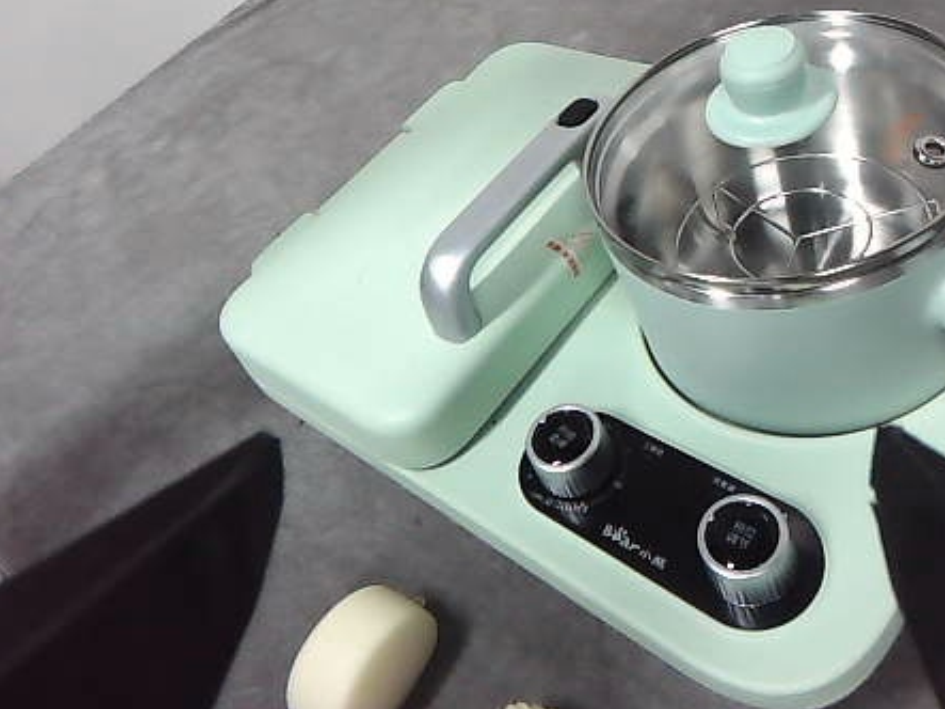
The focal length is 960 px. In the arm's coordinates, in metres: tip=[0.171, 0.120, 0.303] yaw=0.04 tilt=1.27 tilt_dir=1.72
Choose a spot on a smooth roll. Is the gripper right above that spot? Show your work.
Smooth roll: pixel (361, 660)
Spot straight below the gripper: below the image
Offset right in the image ~ -0.169 m
Offset up in the image ~ 0.112 m
Image right, in the arm's axes = (cos(yaw), sin(yaw)) = (cos(0.04), sin(0.04)) = (0.999, 0.040)
Image up, in the arm's axes = (-sin(yaw), cos(yaw)) = (-0.040, 0.999)
Move = offset right * image right + offset up * image up = -0.169 * (0.999, 0.040) + 0.112 * (-0.040, 0.999) = (-0.173, 0.105) m
New position = tip + move = (0.171, 0.120) + (-0.173, 0.105) = (-0.002, 0.225) m
Distance to move = sqrt((-0.173)**2 + 0.105**2) = 0.202 m
Lined up (within 0.02 m)? 0.202 >= 0.02, so no
